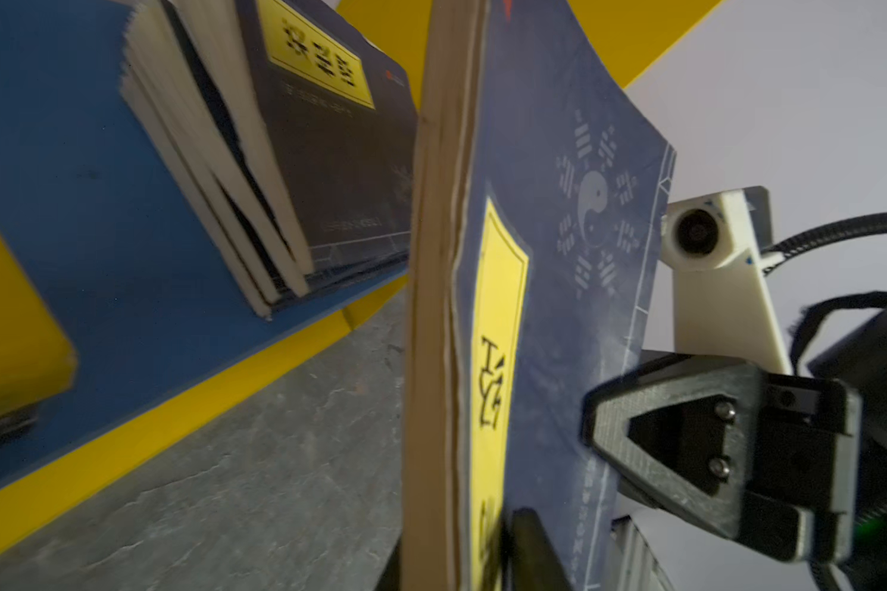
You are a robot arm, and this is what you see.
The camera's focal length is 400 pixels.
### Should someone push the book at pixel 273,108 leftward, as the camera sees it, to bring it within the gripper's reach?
no

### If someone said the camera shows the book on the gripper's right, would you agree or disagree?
disagree

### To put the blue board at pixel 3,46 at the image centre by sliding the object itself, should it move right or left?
right

